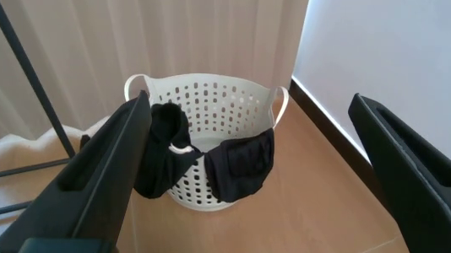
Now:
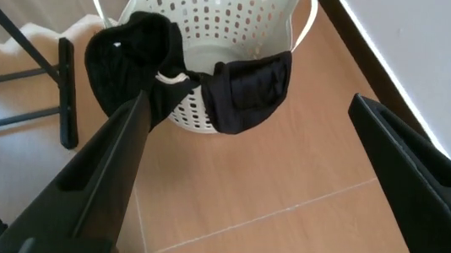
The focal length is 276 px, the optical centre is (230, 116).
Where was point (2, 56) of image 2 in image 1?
[29, 152]
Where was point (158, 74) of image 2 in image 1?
[170, 145]
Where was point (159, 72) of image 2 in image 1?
[171, 144]
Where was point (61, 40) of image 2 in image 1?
[83, 136]
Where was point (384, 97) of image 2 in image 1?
[364, 175]
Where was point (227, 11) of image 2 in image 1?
[223, 108]
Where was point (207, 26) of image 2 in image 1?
[206, 121]
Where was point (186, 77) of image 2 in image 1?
[192, 149]
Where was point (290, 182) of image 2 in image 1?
out of view
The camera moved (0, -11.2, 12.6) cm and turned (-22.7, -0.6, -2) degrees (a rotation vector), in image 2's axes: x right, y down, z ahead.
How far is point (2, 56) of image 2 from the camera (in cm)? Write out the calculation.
Same point in image 1: (29, 152)
Lens distortion: too large to triangulate
Estimated depth: about 93.6 cm
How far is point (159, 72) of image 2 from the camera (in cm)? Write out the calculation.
Same point in image 1: (171, 144)
Lens distortion: small
Corrected for the turn = (171, 144) rotated by (22.7, 0.6, 2) degrees = (173, 30)
Shift in y = 30 - 72 = -42 px
Pixels from centre = 30 - 116 = -86 px
Depth = (focal length * move down - pixels from centre * move ahead) / shift = (276 * (-11.2) - (-86) * 12.6) / (-42) = (-3091.2 - (-1083.6)) / (-42) = -2007.6 / (-42) = 47.8 cm
